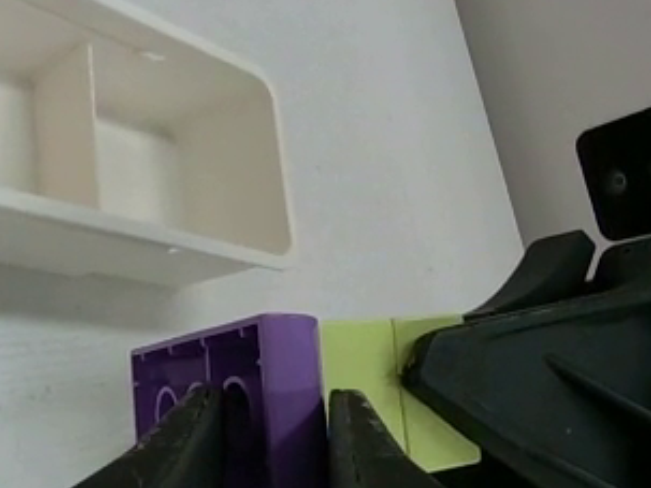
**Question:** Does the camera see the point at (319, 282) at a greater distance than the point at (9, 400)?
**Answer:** yes

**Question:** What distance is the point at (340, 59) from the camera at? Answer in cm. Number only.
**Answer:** 58.5

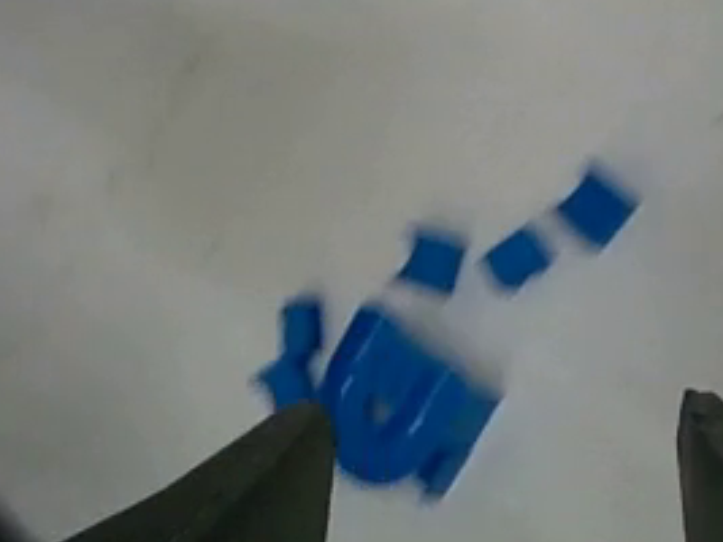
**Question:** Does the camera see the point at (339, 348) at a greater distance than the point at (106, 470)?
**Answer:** no

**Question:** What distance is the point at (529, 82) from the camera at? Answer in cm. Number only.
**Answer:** 28.7

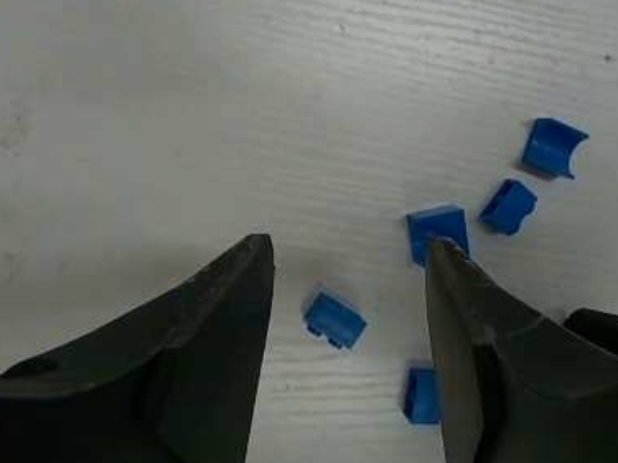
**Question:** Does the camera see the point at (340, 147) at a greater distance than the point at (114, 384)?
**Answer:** yes

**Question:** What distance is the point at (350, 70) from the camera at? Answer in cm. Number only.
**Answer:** 19.0

